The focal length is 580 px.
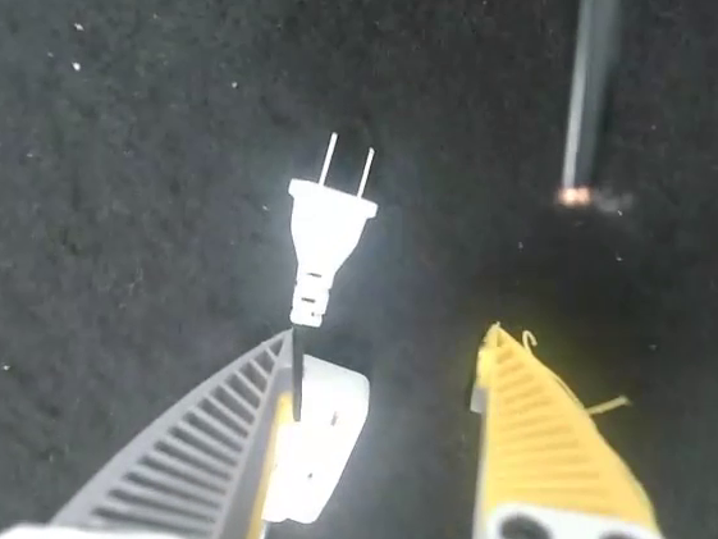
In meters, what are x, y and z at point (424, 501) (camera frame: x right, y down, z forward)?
(0.022, 0.079, 0.200)

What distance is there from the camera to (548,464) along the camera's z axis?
0.088 meters

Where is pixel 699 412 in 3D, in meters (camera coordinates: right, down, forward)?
(0.110, 0.046, 0.189)

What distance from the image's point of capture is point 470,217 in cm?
17.4

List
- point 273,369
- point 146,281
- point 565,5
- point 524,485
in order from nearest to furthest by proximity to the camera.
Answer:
point 524,485 < point 273,369 < point 565,5 < point 146,281

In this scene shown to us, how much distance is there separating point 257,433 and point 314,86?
10.5cm

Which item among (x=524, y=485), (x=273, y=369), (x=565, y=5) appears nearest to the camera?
(x=524, y=485)

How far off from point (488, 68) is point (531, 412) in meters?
0.103

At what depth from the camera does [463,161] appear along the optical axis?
0.170 m

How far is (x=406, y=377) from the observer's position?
189 millimetres

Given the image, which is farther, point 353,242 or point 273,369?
point 353,242

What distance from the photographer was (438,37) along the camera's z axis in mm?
161

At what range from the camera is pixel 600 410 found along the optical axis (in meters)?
0.190

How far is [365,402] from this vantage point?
7.06 inches

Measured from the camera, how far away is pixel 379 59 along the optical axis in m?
0.164

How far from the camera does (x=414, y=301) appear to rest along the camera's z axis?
0.182 m

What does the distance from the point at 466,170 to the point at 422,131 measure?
0.017 m

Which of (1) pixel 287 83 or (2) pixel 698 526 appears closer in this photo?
(1) pixel 287 83

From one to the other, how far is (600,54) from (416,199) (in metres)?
0.064

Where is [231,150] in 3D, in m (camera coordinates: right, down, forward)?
(-0.038, -0.035, 0.172)

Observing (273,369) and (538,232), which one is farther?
(538,232)

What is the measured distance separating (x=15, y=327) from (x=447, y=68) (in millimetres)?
157

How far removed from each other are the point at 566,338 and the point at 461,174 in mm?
62
